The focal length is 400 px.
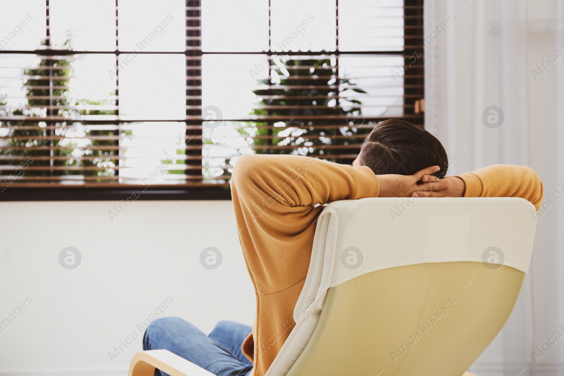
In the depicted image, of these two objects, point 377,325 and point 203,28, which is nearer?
point 377,325

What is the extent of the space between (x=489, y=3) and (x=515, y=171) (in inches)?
47.3

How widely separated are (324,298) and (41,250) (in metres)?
1.79

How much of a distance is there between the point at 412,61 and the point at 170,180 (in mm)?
1402

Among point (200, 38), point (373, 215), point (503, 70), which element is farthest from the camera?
point (200, 38)

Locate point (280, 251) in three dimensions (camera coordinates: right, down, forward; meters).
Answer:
(0.00, 0.11, 0.68)

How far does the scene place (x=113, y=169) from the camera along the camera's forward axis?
198cm

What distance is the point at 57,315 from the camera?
6.35 ft

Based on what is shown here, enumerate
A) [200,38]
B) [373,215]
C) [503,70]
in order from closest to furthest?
[373,215], [503,70], [200,38]

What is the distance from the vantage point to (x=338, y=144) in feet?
6.73

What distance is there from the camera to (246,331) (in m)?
1.28

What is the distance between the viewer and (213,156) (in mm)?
2002

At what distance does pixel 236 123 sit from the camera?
202 cm

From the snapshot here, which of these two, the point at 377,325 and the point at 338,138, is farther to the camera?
the point at 338,138

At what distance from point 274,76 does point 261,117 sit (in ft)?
0.73

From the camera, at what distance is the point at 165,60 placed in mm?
2033

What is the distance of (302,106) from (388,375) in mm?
1459

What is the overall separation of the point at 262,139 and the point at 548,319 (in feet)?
4.76

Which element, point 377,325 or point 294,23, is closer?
point 377,325

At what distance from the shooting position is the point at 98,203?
1.97 m

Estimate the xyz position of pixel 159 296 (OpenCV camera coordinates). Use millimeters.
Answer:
(-603, 537, 1964)

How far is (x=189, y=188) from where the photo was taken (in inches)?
79.7

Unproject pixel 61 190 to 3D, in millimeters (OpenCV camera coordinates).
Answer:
(-1093, 12, 1970)
